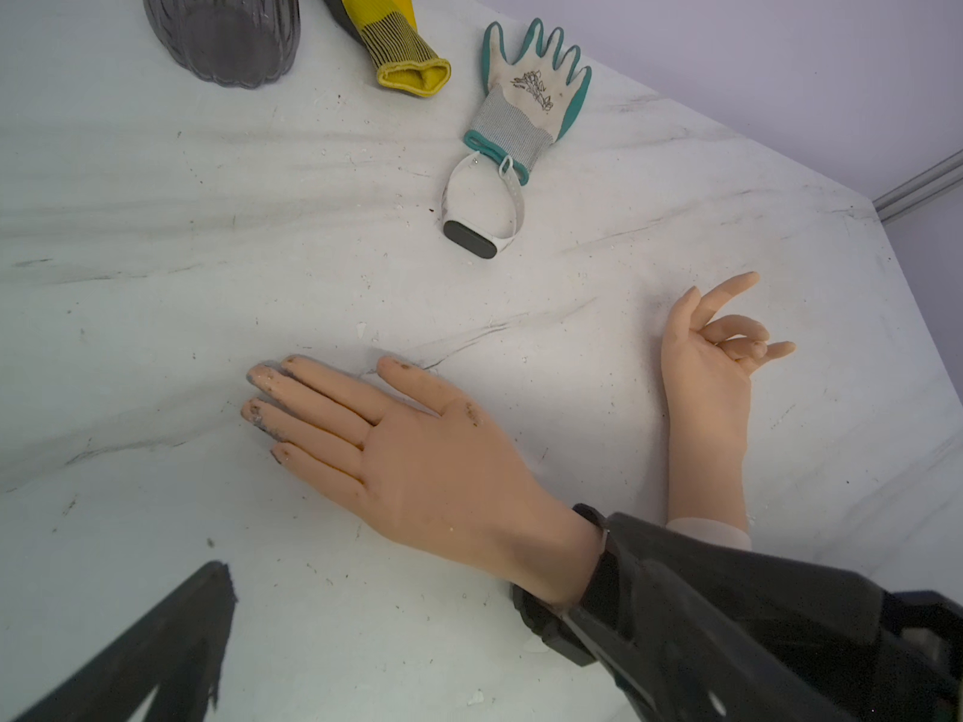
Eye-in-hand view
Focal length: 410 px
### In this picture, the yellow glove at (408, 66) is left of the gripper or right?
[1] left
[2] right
1

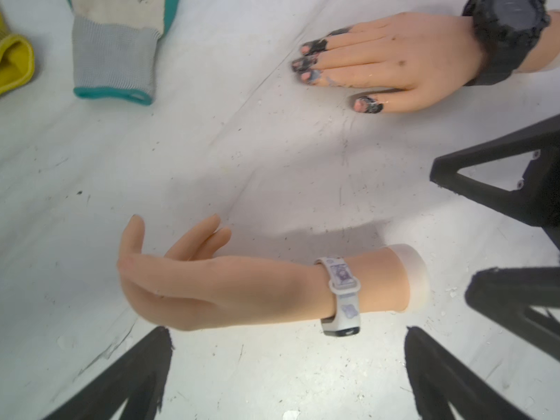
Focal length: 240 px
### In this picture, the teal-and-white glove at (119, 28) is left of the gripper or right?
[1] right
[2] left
2

